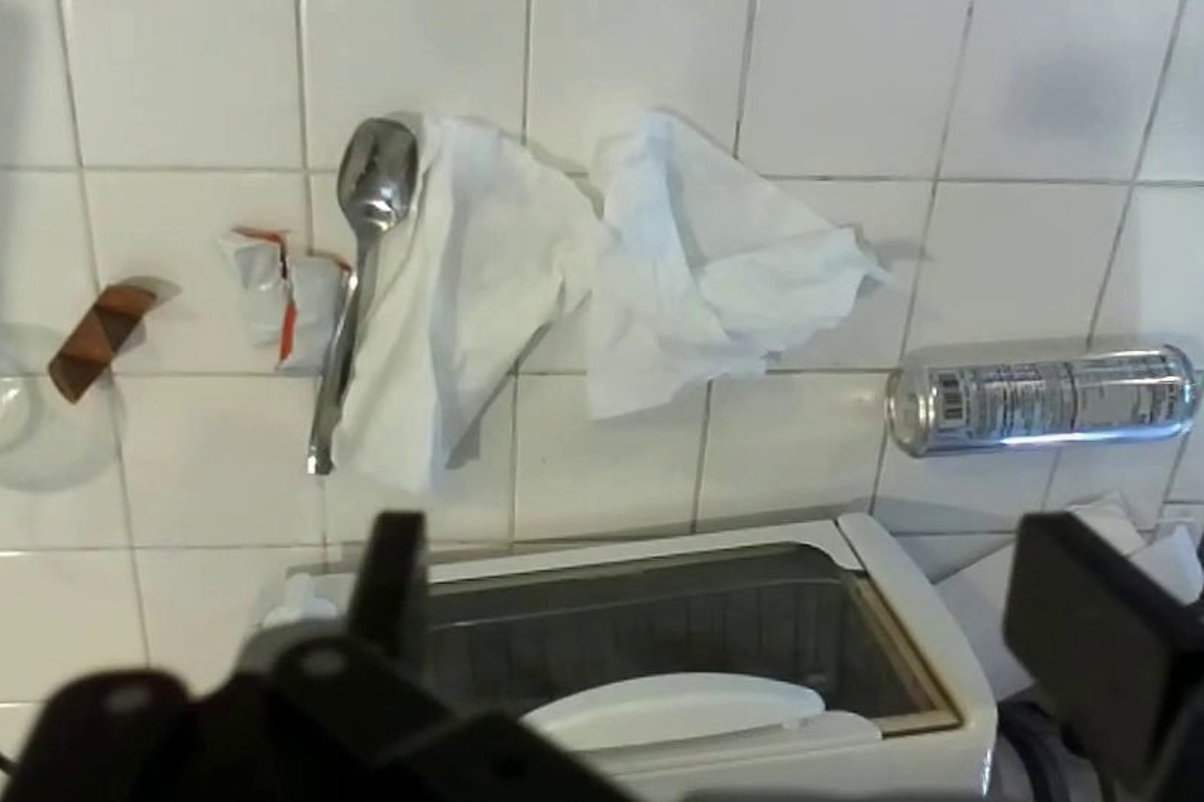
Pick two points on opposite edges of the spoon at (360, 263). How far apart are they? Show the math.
Real size: about 20.3 cm
Edges: (318, 473), (389, 120)
Apparent size = sqrt((389 - 318)^2 + (473 - 120)^2) = 360 px
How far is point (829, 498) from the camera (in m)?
0.681
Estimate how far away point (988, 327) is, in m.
0.640
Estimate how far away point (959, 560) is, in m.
0.711
